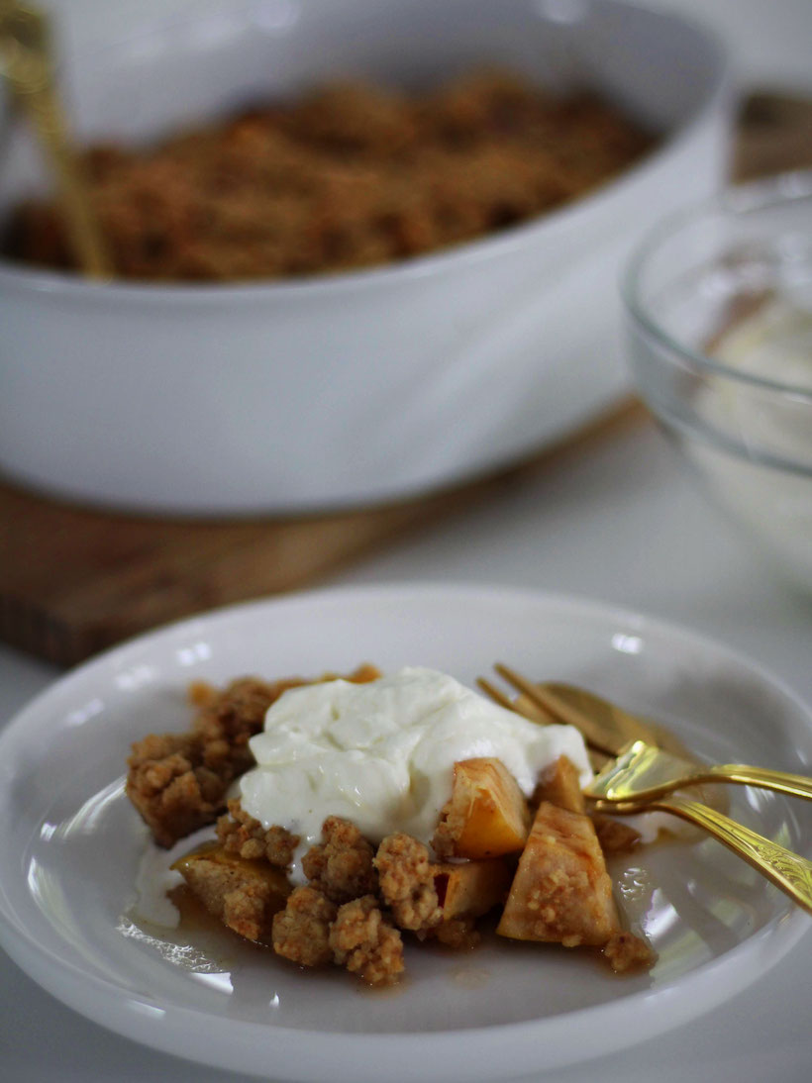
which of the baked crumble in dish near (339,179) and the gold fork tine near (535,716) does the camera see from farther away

The baked crumble in dish.

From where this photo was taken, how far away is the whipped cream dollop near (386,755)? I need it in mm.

Approximately 450 mm.

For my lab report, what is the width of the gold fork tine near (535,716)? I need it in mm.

Approximately 4 mm.

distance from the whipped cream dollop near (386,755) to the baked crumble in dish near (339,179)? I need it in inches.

Approximately 12.2 in.

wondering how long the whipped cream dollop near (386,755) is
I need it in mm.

Approximately 73 mm.

